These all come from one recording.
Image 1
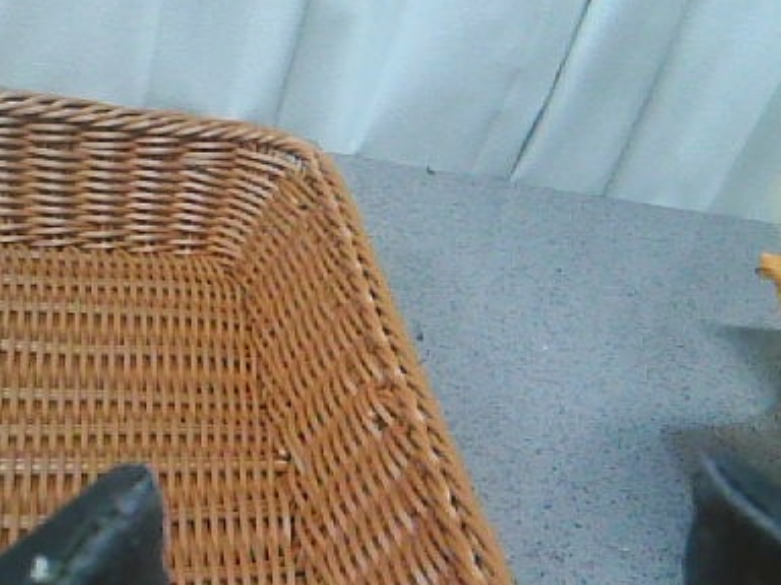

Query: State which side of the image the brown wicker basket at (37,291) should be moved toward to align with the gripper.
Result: Right
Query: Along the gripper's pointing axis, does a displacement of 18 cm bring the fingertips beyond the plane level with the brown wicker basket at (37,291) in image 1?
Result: No
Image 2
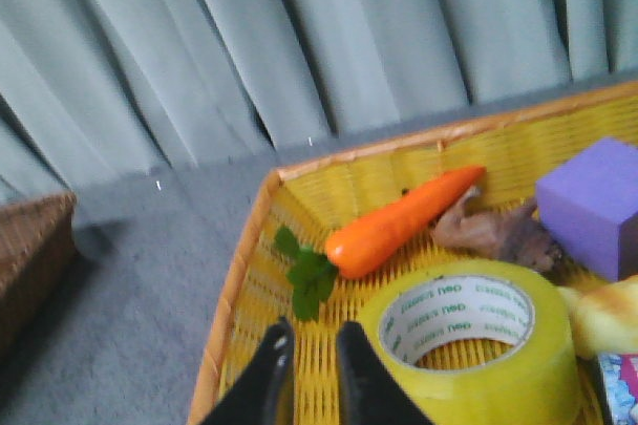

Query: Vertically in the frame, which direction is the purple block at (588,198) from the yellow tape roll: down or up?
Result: Up
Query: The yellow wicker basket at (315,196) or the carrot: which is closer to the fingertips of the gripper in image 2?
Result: The carrot
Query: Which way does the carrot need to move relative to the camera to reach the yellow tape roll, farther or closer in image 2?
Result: Closer
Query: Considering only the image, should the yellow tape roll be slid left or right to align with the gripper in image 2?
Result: Left
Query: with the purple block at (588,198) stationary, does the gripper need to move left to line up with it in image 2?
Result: No
